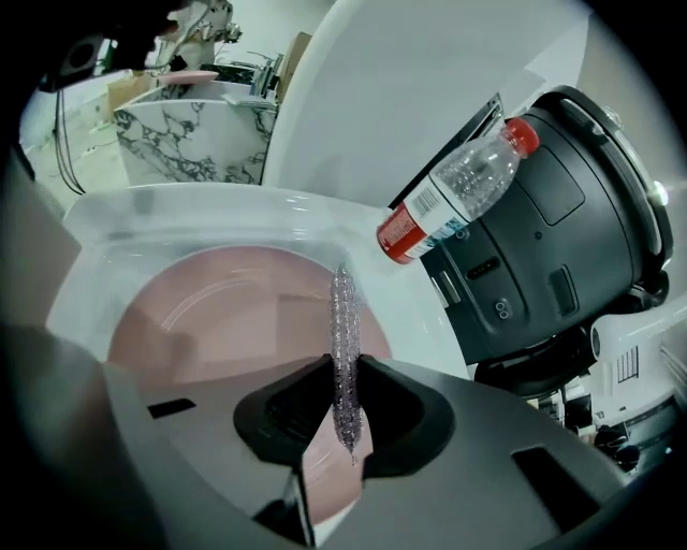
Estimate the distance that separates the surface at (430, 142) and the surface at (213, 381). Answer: 42.3 cm
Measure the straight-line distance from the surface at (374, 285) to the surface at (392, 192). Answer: 22.3 cm
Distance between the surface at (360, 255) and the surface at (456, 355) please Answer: 21.3 cm
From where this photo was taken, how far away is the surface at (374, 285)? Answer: 21.1 cm
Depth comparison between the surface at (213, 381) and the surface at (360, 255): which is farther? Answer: the surface at (360, 255)
